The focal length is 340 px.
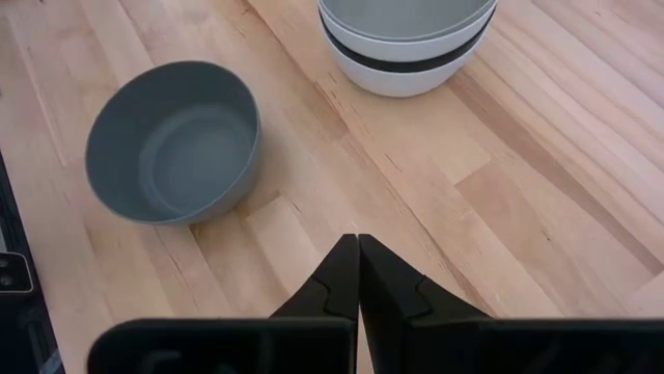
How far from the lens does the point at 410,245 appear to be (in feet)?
0.979

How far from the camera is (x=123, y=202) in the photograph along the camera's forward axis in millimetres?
300

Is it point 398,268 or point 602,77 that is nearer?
point 398,268

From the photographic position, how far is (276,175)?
335 mm

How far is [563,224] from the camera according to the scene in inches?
11.45

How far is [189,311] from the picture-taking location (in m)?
0.298

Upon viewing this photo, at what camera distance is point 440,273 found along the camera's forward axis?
28.8cm

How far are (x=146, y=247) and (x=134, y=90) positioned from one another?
152mm

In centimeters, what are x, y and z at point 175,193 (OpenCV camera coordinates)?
(-15.5, 0.5, 33.7)

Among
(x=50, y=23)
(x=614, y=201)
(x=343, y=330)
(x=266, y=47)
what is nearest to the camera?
(x=343, y=330)

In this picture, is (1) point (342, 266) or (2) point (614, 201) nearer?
(1) point (342, 266)

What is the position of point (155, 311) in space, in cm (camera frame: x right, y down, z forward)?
(-15.8, 11.0, 30.1)

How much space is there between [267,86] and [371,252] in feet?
1.059

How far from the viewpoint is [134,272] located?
0.315m

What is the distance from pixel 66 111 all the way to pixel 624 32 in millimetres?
624

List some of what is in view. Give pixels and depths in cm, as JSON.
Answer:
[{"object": "light grey bowl", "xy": [408, 16], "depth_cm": 36.8}, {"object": "white bowl", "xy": [399, 80], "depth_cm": 30.6}]

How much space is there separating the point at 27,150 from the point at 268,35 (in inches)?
11.91

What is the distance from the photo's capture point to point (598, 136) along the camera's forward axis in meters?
0.316
